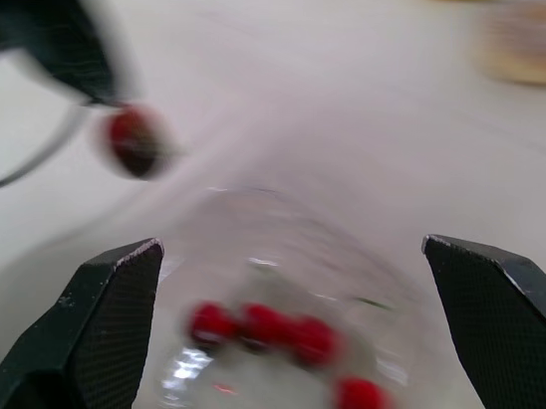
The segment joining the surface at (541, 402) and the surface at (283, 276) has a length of 212 mm.
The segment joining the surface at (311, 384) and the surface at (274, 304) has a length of 56 mm.
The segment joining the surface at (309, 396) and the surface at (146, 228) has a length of 190 mm.
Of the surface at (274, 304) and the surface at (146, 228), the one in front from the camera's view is the surface at (274, 304).
